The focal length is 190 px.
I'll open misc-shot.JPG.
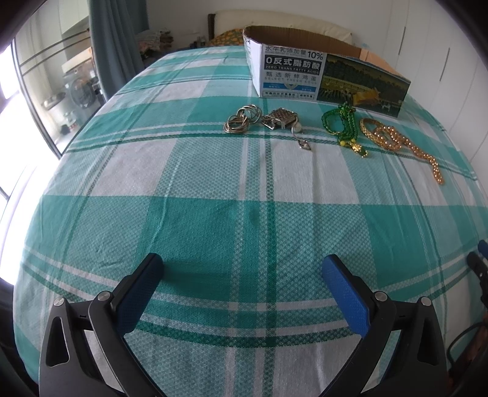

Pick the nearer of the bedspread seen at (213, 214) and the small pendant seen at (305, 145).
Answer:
The bedspread.
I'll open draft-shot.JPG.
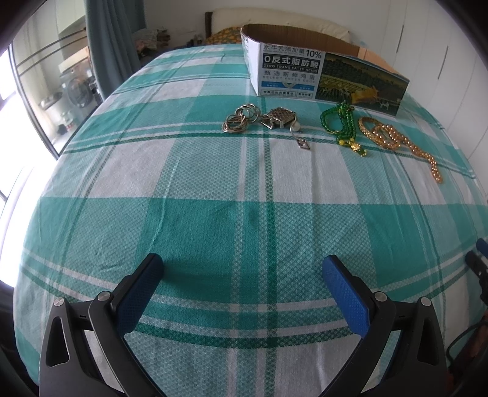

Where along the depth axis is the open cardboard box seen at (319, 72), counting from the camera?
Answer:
About 0.197 meters.
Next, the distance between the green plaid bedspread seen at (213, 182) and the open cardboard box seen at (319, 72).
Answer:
About 0.212 meters.
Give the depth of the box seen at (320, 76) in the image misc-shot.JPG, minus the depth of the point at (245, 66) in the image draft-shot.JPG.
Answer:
-0.119 meters.
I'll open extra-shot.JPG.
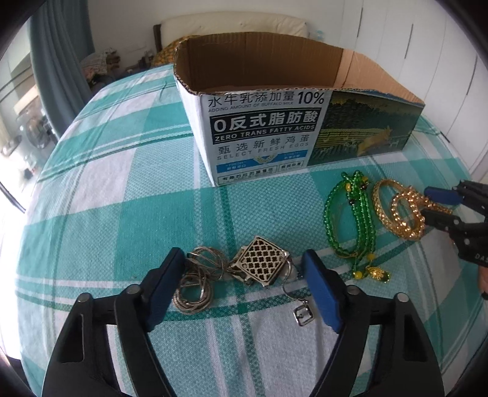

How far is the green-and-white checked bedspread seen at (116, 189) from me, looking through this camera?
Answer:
About 0.153 meters.
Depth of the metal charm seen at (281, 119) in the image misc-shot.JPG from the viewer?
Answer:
About 0.181 meters.
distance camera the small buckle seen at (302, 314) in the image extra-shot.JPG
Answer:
About 0.098 meters.
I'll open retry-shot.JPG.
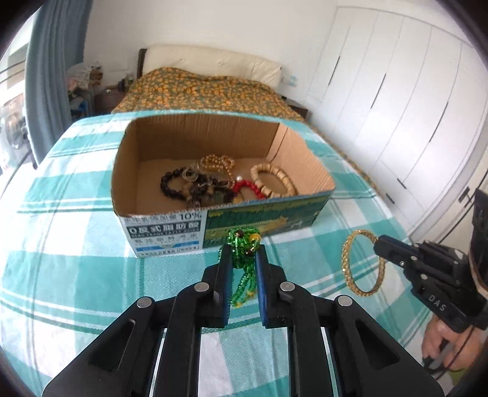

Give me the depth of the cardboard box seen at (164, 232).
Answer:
About 0.180 meters.
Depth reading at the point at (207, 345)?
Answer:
About 0.151 meters.
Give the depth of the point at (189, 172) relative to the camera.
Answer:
About 0.300 meters.
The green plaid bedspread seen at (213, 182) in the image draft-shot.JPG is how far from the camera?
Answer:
About 0.147 meters.
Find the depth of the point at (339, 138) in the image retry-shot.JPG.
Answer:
About 2.088 meters.
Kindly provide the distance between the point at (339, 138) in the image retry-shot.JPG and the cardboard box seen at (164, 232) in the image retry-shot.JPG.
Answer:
About 2.472 meters.
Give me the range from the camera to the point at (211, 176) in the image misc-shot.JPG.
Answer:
About 0.152 meters.
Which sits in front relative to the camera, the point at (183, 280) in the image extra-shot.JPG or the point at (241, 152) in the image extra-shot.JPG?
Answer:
The point at (183, 280) in the image extra-shot.JPG.
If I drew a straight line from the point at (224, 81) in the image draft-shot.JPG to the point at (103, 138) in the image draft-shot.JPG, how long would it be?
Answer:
About 0.206 meters.
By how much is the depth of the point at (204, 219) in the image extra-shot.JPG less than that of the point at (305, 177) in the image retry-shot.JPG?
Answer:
0.187 meters.
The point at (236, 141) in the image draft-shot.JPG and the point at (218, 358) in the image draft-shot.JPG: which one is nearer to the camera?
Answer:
The point at (218, 358) in the image draft-shot.JPG.
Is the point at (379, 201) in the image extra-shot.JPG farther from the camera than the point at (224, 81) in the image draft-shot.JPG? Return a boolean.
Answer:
False
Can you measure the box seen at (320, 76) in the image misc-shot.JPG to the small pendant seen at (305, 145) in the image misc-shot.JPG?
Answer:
About 0.127 meters.
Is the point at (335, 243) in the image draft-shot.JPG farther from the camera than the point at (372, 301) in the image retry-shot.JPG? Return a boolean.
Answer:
False
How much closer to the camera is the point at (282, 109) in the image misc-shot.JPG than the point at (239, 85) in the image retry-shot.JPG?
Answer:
1.627 meters.
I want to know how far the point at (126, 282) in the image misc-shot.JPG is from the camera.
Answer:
About 0.073 meters.
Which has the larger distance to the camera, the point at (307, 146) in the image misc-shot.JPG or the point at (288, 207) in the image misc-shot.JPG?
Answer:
The point at (307, 146) in the image misc-shot.JPG.
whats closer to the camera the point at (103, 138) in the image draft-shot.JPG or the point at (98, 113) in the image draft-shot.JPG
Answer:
The point at (103, 138) in the image draft-shot.JPG.
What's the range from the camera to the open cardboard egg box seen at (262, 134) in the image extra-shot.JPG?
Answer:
About 0.121 meters.
